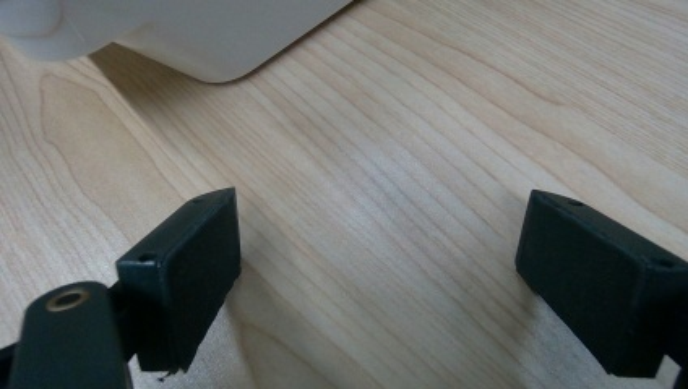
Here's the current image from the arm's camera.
The box at (210, 38) appears at a camera distance of 111 millimeters.
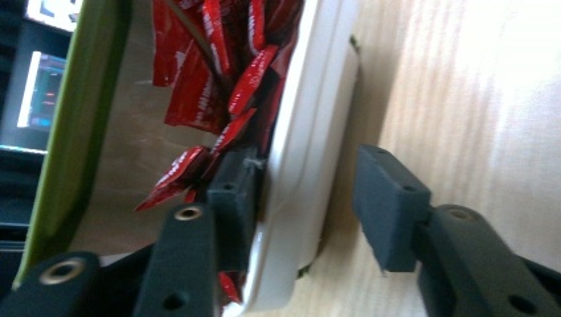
The surface at (43, 254) appears at a camera distance of 107 millimeters.
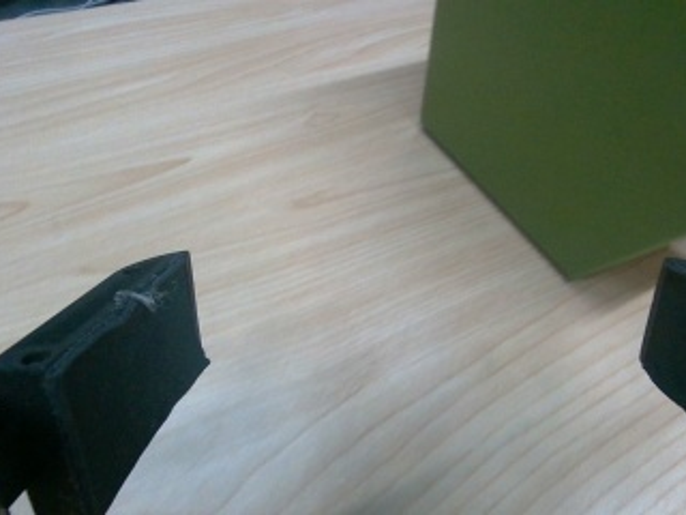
The green lid at (612, 110) appears at a camera distance of 140 millimeters.
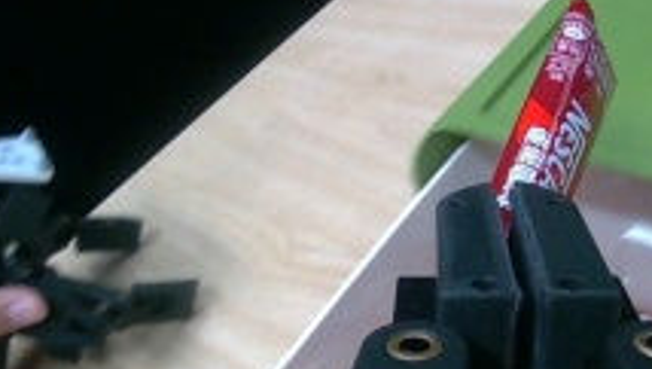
The surface at (35, 56) appears at a camera distance of 961 millimeters.
